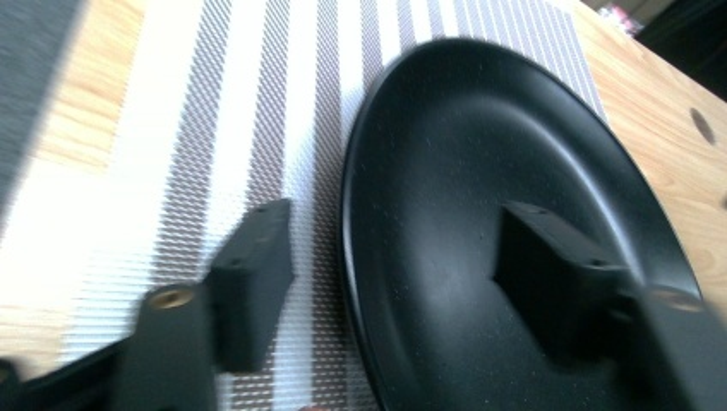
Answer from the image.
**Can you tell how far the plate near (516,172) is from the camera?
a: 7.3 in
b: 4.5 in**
a

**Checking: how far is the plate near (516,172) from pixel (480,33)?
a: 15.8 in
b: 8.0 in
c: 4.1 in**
c

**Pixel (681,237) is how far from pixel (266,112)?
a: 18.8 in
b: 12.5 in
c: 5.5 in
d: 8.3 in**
b

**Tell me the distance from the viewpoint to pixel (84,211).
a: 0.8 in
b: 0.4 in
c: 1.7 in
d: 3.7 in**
d

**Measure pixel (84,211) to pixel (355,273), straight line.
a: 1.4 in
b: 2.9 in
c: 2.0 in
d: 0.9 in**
b

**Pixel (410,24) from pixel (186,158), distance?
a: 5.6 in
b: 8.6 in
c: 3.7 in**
a

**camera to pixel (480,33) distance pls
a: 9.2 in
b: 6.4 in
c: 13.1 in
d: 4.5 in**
a

